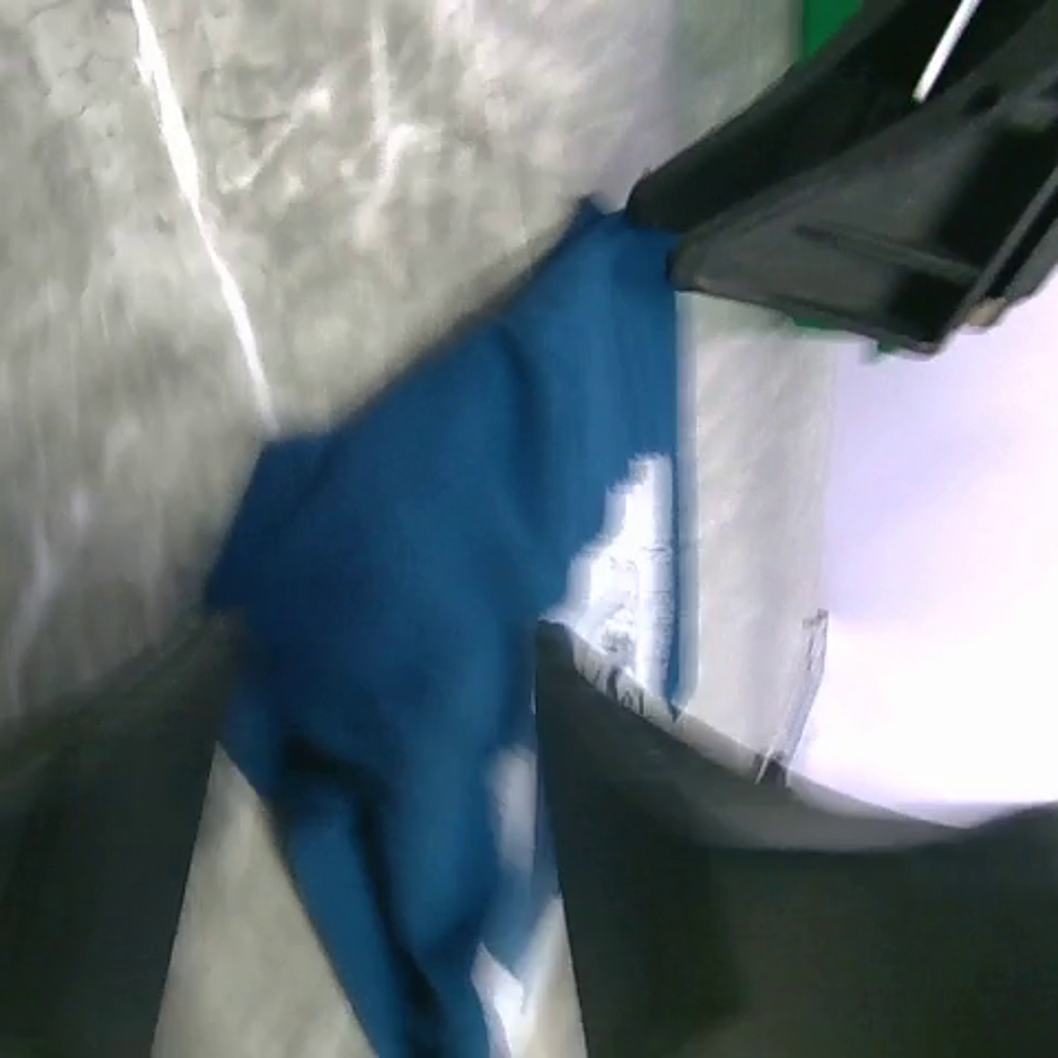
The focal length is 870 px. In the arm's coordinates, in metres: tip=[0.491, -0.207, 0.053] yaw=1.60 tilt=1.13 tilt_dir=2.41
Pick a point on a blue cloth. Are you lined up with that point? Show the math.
Blue cloth: pixel (402, 545)
Where the gripper would land, going straight down: (257, 612)
Error right in the picture ~ 0.025 m
Error up in the picture ~ 0.011 m
Picture right, in the arm's axes = (cos(yaw), sin(yaw)) = (cos(1.60), sin(1.60)) = (-0.029, 1.000)
Picture up, in the arm's axes = (-sin(yaw), cos(yaw)) = (-1.000, -0.029)
Move = error right * picture right + error up * picture up = 0.025 * (-0.029, 1.000) + 0.011 * (-1.000, -0.029) = (-0.012, 0.025) m
Target = tip + move = (0.491, -0.207) + (-0.012, 0.025) = (0.479, -0.182) m
Distance to move = sqrt((-0.012)**2 + 0.025**2) = 0.028 m
Lined up (within 0.02 m)? 0.028 >= 0.02, so no
